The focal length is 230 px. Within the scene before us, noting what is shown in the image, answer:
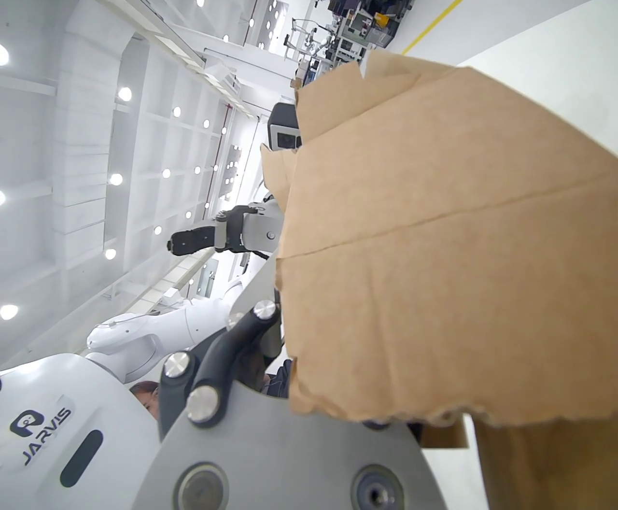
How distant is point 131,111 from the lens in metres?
4.315

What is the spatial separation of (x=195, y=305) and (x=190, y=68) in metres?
6.699

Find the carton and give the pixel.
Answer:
[433, 241]

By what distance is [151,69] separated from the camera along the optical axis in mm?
4308

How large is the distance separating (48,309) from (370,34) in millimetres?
7096

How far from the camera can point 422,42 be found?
206.6cm

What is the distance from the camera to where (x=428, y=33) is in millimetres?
1974

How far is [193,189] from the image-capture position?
6.790m

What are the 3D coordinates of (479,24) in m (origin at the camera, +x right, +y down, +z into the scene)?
(1.118, -1.350, 1.242)

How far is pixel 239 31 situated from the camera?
18.169 feet

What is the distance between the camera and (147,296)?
5.600 metres

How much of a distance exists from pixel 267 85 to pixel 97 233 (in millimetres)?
4869

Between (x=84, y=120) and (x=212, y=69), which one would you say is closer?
(x=84, y=120)

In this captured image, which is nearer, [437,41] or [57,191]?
[437,41]

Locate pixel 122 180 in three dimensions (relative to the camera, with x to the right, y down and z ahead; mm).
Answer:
(-3624, -1291, 4589)

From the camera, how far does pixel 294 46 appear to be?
525.0 centimetres

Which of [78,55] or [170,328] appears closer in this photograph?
[170,328]

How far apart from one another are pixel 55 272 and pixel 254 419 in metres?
5.630
